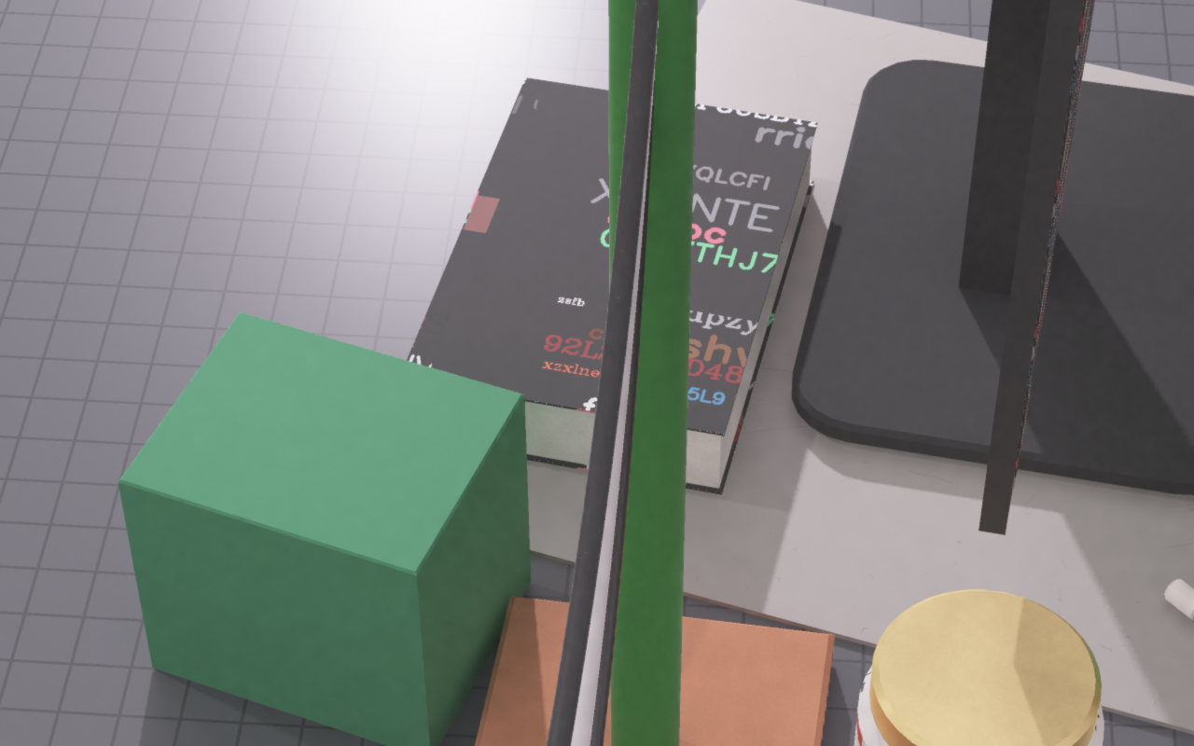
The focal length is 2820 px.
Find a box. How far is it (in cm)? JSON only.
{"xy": [330, 531], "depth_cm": 88.7}
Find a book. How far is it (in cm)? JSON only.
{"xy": [555, 269], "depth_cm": 106.1}
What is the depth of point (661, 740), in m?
0.903
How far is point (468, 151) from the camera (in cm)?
116.1
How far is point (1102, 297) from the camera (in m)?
1.081
